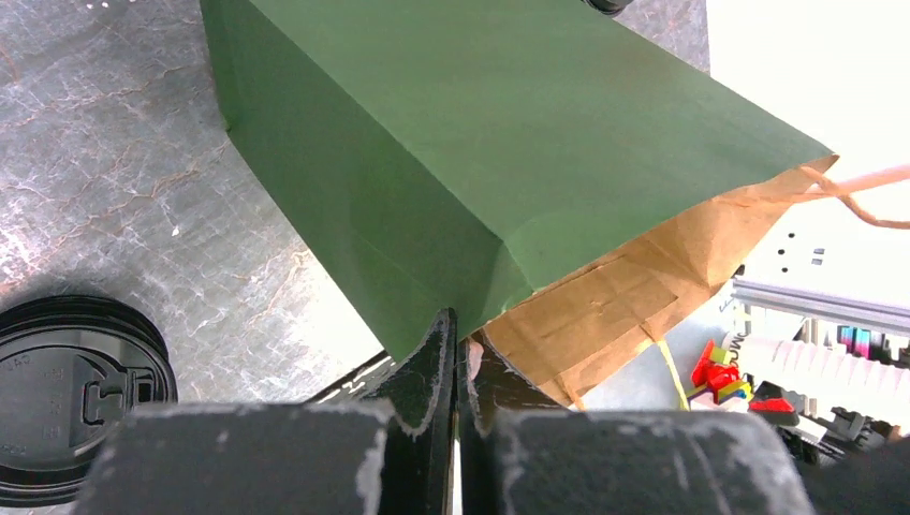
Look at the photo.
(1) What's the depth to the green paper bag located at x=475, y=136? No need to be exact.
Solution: 5 inches
